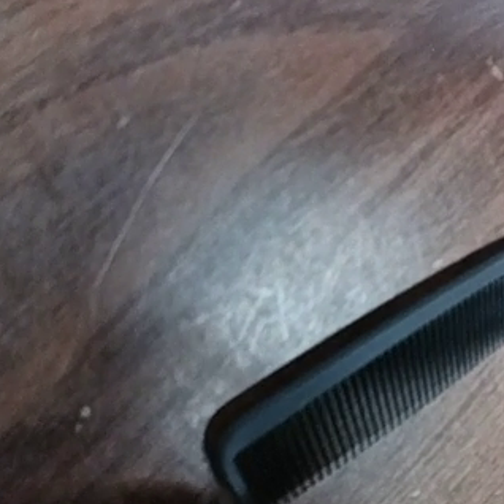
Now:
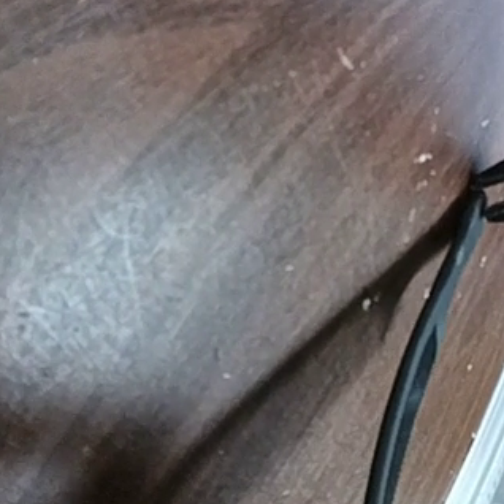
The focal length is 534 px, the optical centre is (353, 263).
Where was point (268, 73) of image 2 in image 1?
[415, 76]
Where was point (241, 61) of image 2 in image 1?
[387, 63]
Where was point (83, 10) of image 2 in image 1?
[238, 11]
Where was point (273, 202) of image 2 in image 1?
[421, 196]
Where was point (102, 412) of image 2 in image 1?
[234, 363]
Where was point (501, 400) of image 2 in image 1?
out of view
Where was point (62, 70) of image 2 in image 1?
[219, 58]
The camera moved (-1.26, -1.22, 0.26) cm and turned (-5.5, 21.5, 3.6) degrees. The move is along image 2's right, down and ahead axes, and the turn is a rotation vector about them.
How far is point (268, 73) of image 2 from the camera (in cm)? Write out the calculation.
In image 1: (415, 76)
Lens distortion: too large to triangulate
Depth: about 9.6 cm
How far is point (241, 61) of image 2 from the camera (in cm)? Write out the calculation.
In image 1: (387, 63)
Lens distortion: too large to triangulate
Depth: about 8.9 cm
